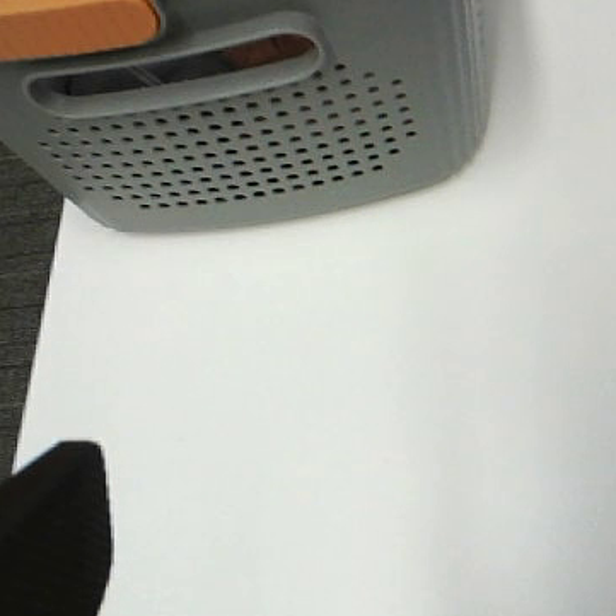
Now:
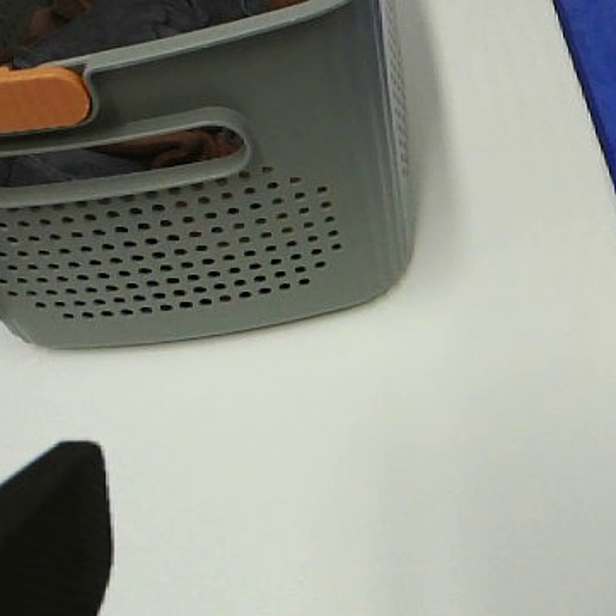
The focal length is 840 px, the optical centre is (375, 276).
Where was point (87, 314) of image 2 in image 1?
[163, 205]
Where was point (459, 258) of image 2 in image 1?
[537, 130]
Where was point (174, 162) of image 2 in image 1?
[244, 65]
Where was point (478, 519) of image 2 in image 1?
[558, 405]
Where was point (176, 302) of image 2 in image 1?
[250, 192]
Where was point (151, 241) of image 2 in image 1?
[222, 140]
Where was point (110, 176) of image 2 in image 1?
[180, 82]
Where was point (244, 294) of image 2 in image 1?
[317, 182]
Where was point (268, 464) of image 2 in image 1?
[351, 350]
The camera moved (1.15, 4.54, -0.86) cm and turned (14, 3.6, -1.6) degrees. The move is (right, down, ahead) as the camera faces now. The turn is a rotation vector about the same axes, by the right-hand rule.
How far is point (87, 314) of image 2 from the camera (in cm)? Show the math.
Same point in image 1: (163, 205)
Lens distortion: small
Corrected for the turn = (163, 205) rotated by (-14, -3.6, 1.6) degrees = (103, 405)
Parallax in y = 405 - 314 = 91 px
Pixels from centre = 405 - 276 = 129 px
Depth = (focal length * move down - pixels from centre * move ahead) / parallax = (840 * 4.54 - 129 * (-0.86)) / 91 = (3813.6 - (-110.94)) / 91 = 3924.54 / 91 = 43.1 cm
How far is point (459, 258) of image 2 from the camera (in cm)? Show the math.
Same point in image 1: (537, 130)
Lens distortion: small
Corrected for the turn = (537, 130) rotated by (-14, -3.6, 1.6) degrees = (482, 341)
Parallax in y = 341 - 258 = 83 px
Pixels from centre = 341 - 276 = 65 px
Depth = (focal length * move down - pixels from centre * move ahead) / parallax = (840 * 4.54 - 65 * (-0.86)) / 83 = (3813.6 - (-55.9)) / 83 = 3869.5 / 83 = 46.6 cm
